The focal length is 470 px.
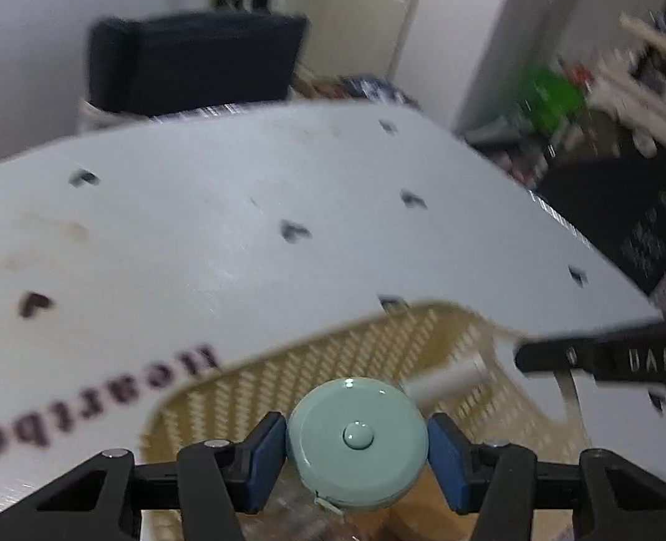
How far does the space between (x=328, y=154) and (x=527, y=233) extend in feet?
0.848

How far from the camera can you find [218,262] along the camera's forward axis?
1.226ft

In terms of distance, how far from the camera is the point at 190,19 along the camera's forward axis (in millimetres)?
630

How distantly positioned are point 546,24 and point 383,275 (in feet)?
6.002

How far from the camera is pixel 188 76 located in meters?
0.662

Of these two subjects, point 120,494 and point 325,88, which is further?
point 325,88

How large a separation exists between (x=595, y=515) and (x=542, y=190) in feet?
5.861

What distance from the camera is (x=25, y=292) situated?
0.999 ft

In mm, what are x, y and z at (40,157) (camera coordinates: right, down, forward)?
(-324, -132, 434)

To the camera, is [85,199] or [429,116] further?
[429,116]

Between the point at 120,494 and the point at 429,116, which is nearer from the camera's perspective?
the point at 120,494

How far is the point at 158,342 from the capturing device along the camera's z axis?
0.302 m

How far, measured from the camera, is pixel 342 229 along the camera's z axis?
0.444 m

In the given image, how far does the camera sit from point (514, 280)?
447mm

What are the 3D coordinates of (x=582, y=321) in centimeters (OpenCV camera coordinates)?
(25.5, 4.8, 42.6)

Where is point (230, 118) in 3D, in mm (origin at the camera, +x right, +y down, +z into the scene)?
(-133, -198, 571)

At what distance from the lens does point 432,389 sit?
240 millimetres

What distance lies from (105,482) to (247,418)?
5.29 inches

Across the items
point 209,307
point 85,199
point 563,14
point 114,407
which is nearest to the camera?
point 114,407

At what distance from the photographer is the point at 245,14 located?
687mm

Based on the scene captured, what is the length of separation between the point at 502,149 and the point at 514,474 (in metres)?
1.896

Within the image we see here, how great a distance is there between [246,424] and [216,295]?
153mm

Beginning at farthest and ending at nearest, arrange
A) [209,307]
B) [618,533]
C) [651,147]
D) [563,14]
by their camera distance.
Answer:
[563,14] > [651,147] > [209,307] > [618,533]
